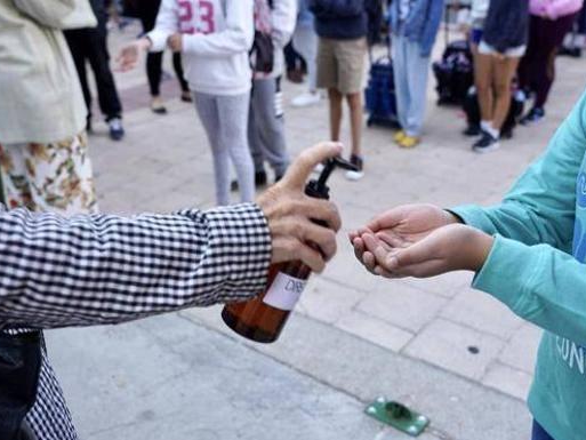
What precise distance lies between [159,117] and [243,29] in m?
3.40

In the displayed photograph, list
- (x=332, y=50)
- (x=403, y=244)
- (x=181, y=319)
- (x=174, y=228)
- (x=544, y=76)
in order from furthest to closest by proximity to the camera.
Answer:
(x=544, y=76)
(x=332, y=50)
(x=181, y=319)
(x=403, y=244)
(x=174, y=228)

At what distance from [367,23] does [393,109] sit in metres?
1.35

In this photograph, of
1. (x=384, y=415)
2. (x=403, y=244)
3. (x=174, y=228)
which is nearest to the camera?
(x=174, y=228)

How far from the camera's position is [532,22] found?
6.23m

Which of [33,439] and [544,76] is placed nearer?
[33,439]

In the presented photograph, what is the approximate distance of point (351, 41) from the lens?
5.00 metres

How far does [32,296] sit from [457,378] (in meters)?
2.21

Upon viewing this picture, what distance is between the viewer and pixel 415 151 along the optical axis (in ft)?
19.0

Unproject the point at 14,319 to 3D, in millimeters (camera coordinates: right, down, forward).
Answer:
(-427, 152, 1004)

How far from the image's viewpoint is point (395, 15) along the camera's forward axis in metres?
5.56

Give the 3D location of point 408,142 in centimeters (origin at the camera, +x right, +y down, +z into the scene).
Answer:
(102, -69, 588)

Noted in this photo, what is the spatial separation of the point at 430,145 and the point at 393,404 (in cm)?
367

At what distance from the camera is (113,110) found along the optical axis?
6.22 meters

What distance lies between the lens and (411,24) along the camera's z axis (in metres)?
5.37

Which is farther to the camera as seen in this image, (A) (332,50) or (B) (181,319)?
(A) (332,50)

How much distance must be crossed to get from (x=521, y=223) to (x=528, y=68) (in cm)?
563

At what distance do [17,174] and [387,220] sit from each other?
9.12ft

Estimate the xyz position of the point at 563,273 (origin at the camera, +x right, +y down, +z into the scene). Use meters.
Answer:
(0.43, 0.09, 1.07)

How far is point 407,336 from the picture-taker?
3131 mm

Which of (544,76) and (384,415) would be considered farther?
(544,76)

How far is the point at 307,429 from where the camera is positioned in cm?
254

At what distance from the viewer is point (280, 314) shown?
1.28 metres
